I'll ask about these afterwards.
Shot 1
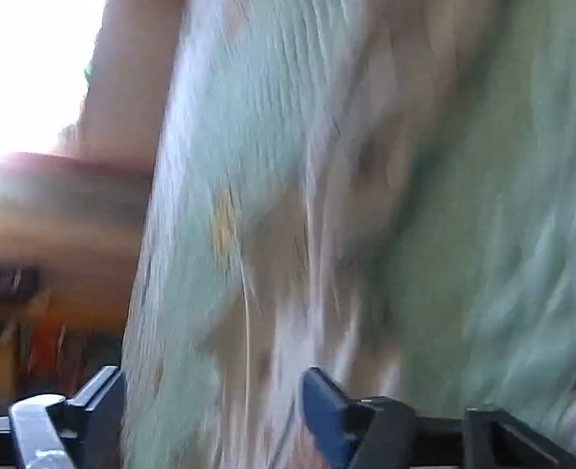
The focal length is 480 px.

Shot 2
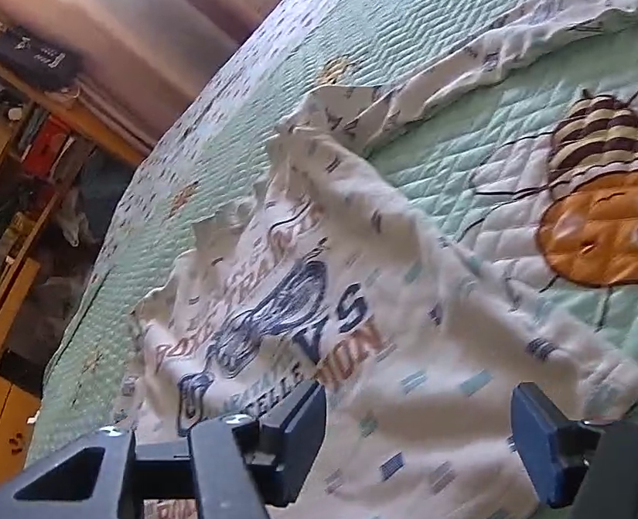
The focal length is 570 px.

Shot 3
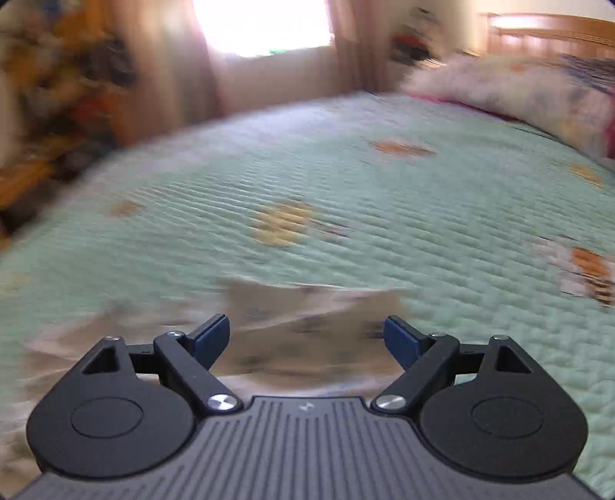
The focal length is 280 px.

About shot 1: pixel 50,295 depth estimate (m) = 2.18
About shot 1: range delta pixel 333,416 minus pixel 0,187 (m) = -2.00
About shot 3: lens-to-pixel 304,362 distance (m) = 0.17
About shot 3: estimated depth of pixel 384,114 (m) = 0.82
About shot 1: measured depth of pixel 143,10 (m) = 2.03
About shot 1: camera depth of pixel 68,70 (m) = 2.19
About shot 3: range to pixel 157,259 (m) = 0.32
